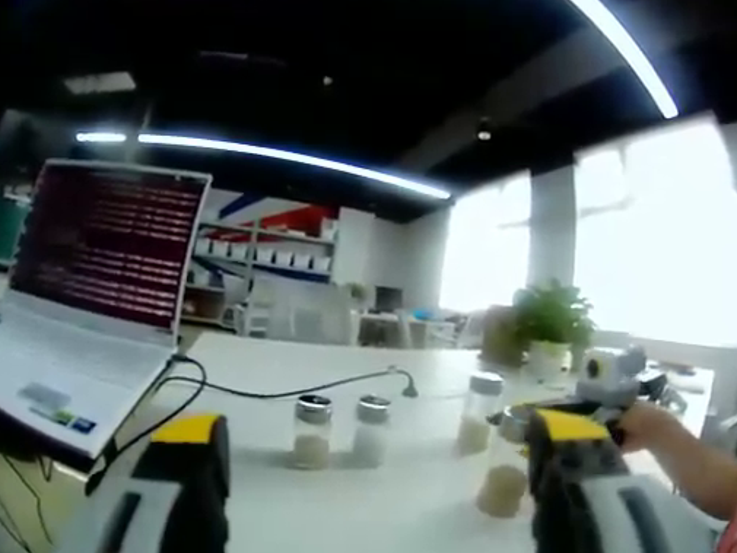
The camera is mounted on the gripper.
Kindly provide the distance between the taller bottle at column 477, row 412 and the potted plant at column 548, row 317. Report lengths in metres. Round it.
~0.74 metres
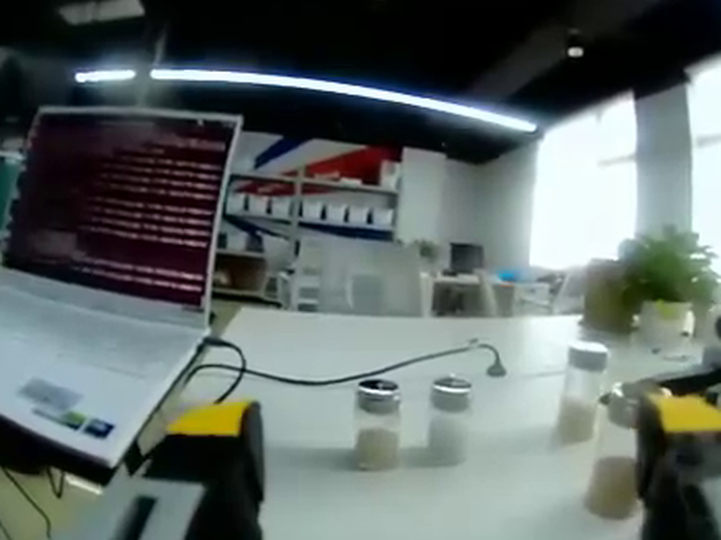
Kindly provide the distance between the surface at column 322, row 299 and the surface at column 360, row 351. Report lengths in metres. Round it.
~0.75 metres
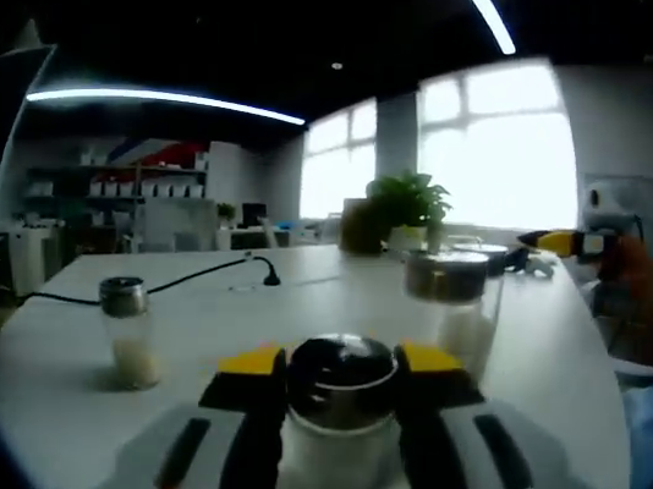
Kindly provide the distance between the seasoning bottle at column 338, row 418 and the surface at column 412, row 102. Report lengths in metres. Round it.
~3.28 metres
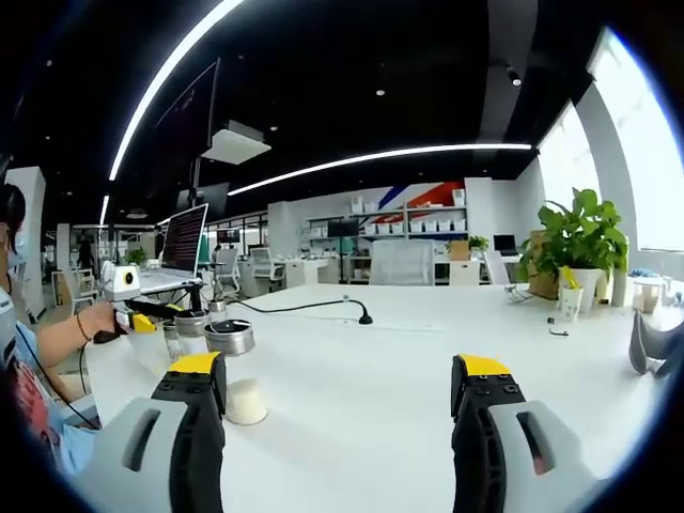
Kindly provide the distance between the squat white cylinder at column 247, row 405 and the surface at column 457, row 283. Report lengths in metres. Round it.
~2.84 metres
